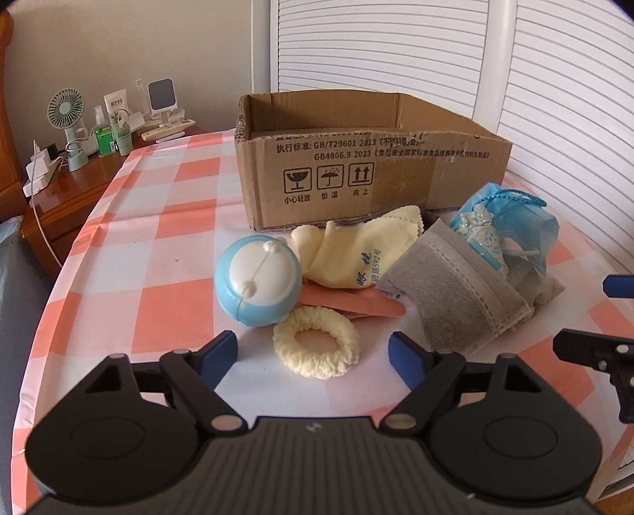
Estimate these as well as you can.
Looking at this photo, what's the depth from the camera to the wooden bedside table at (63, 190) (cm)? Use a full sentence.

The camera sees the wooden bedside table at (63, 190) at a depth of 44.4 cm.

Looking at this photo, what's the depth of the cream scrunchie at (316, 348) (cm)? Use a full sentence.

The camera sees the cream scrunchie at (316, 348) at a depth of 15.6 cm.

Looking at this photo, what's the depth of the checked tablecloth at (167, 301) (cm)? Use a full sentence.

The camera sees the checked tablecloth at (167, 301) at a depth of 18.3 cm.

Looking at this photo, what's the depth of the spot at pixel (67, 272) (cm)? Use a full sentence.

The camera sees the spot at pixel (67, 272) at a depth of 19.6 cm.

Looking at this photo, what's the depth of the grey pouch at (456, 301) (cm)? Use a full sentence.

The camera sees the grey pouch at (456, 301) at a depth of 15.0 cm.

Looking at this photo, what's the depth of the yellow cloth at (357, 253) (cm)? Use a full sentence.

The camera sees the yellow cloth at (357, 253) at a depth of 19.5 cm.

